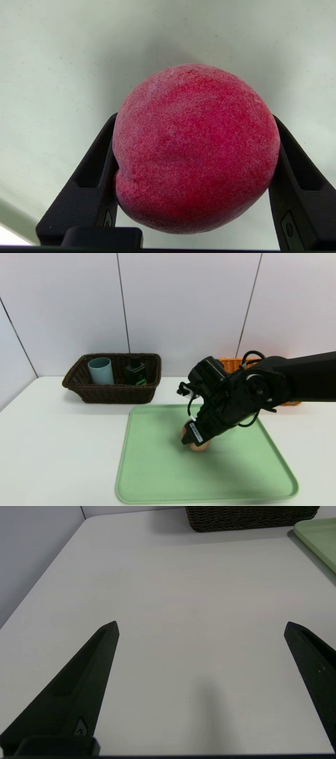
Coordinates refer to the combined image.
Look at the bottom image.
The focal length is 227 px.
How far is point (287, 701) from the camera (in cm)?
18.6
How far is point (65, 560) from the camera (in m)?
0.402
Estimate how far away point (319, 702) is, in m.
0.092
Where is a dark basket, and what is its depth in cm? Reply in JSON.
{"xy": [251, 518], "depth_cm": 41.4}
